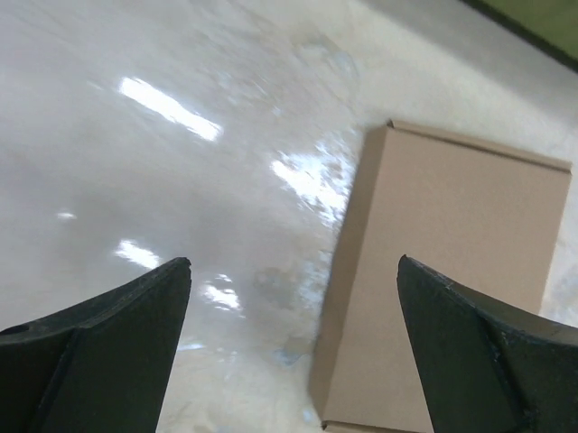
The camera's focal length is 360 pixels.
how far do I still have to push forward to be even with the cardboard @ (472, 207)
7.1 cm
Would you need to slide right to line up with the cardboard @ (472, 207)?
Yes
